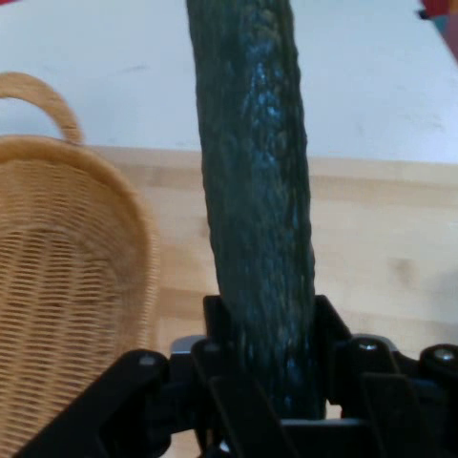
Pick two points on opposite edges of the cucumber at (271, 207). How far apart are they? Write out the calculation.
Actual size ~ 2.8 cm
Opposite edges: (207, 213), (309, 204)
Size in the image = sqrt((309 - 207)**2 + (213 - 204)**2) = 102 px
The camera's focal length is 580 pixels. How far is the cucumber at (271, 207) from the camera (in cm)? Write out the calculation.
Depth = focal length * actual size / size in the image = 580 * 2.8 / 102 = 15.9 cm
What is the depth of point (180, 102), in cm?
55.4
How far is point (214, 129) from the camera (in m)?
0.154
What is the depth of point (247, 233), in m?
0.152
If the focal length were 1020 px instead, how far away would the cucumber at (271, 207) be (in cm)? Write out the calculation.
Depth = focal length * actual size / size in the image = 1020 * 2.8 / 102 = 28.0 cm
